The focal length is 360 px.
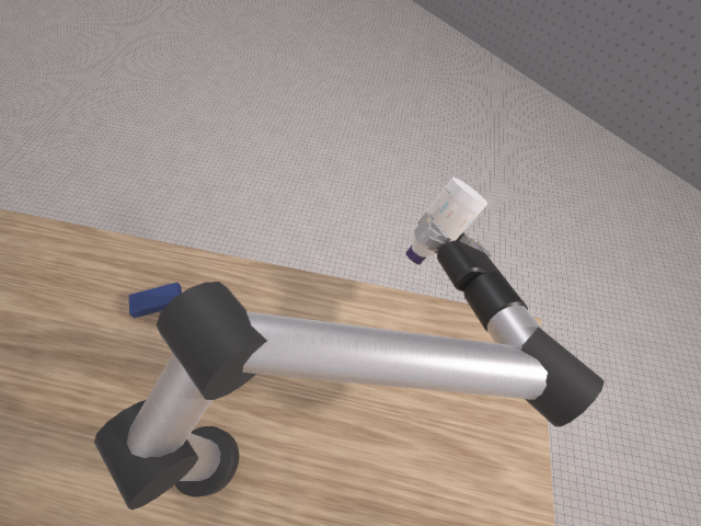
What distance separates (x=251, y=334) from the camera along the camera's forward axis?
0.885 feet

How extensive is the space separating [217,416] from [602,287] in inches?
69.41

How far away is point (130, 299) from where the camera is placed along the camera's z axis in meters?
0.607

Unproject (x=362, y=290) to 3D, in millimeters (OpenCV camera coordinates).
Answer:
(21, 50, 653)

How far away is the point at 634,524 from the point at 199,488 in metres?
1.467

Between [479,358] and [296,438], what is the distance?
33.1 cm

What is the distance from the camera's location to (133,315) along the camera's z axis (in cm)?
60.0

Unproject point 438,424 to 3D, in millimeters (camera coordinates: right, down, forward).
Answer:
(132, 241, 542)

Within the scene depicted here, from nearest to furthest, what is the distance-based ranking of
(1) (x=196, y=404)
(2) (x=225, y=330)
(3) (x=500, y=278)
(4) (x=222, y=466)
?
(2) (x=225, y=330), (1) (x=196, y=404), (3) (x=500, y=278), (4) (x=222, y=466)

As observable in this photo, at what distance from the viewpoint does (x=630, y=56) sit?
1.979 meters

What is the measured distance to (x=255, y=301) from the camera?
634 millimetres

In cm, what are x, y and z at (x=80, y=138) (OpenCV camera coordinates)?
(-151.7, -69.9, 204.1)

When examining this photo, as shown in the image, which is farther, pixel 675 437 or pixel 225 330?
pixel 675 437

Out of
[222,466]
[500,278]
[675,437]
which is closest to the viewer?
[500,278]

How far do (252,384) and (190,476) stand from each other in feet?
0.550

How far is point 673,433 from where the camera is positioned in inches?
53.12

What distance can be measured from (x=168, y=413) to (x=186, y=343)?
0.074 meters

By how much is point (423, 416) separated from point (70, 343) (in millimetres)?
571

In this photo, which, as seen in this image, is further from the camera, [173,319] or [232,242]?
[232,242]

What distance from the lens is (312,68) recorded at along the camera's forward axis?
97.35 inches

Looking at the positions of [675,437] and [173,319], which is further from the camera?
[675,437]

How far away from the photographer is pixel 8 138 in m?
2.020

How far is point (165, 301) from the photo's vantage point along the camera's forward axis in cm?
60.8
